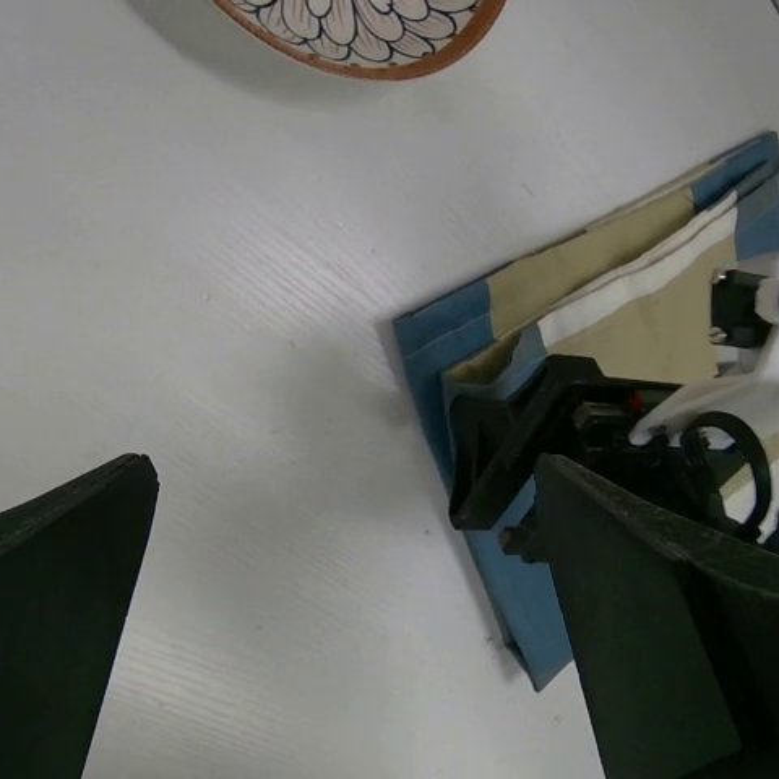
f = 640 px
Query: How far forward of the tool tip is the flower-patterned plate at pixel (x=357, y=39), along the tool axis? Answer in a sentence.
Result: The approach depth from the fingertips to the flower-patterned plate is about 25.9 centimeters.
